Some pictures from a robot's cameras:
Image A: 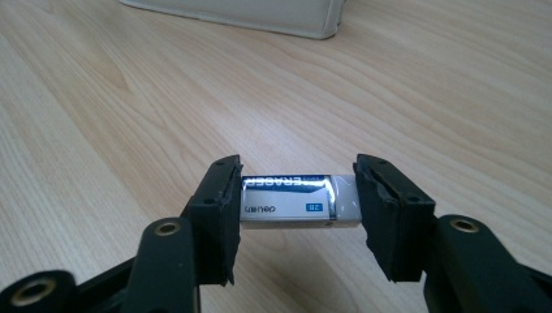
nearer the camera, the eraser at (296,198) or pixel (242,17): the eraser at (296,198)
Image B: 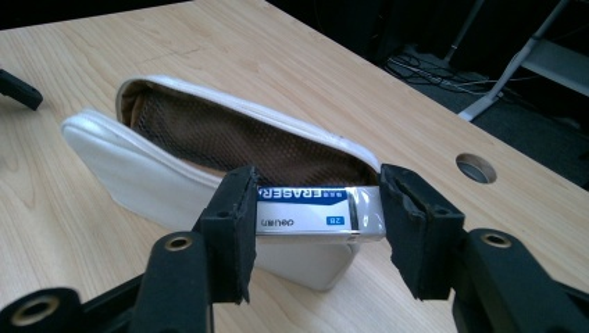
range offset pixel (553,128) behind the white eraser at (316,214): 169 centimeters
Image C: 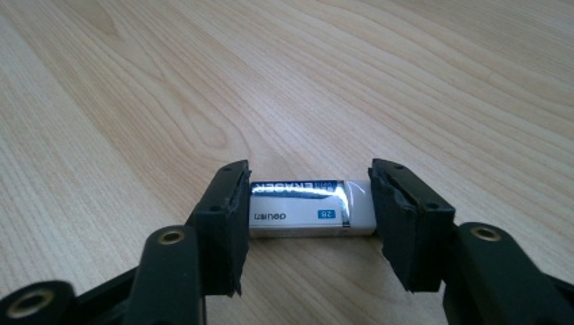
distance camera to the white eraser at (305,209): 8 centimeters
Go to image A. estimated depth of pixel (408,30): 24 centimeters
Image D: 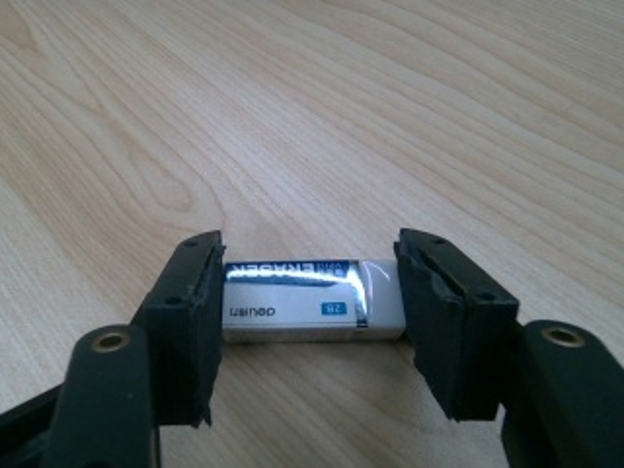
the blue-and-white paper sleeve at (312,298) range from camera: 8 centimeters
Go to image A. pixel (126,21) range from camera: 25 centimeters
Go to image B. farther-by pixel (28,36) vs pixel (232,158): 17 centimeters
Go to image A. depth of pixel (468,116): 18 centimeters
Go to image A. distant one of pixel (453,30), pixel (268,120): pixel (453,30)
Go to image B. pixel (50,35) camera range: 41 centimeters
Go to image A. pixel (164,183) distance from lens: 15 centimeters
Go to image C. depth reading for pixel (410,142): 13 centimeters
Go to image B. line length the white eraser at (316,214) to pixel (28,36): 52 centimeters
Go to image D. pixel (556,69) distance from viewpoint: 17 centimeters
